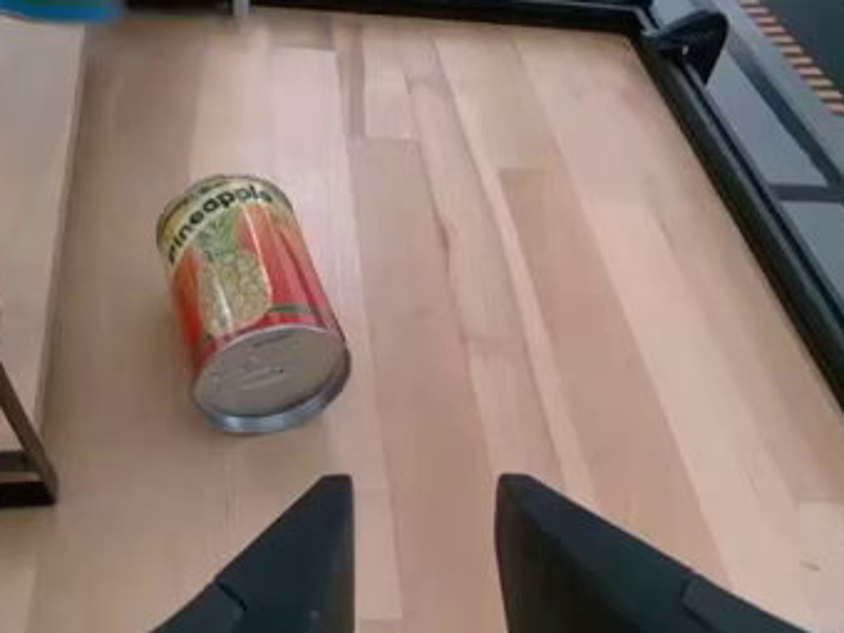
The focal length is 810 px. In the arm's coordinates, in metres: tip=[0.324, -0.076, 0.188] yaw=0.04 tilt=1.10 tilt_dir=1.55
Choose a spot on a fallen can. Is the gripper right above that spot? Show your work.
Fallen can: at (244, 301)
Where the gripper would land: below the picture
Error right in the picture ≈ -0.043 m
Error up in the picture ≈ 0.178 m
Picture right, in the arm's axes = (cos(yaw), sin(yaw)) = (cos(0.04), sin(0.04)) = (0.999, 0.040)
Picture up, in the arm's axes = (-sin(yaw), cos(yaw)) = (-0.040, 0.999)
Move = error right · picture right + error up · picture up = -0.043 · (0.999, 0.040) + 0.178 · (-0.040, 0.999) = (-0.050, 0.176) m
Goal = tip + move = (0.324, -0.076) + (-0.050, 0.176) = (0.274, 0.100) m
Distance to move = √((-0.050)² + 0.176²) = 0.183 m
Lined up (within 0.02 m)? 0.183 ≥ 0.02, so no
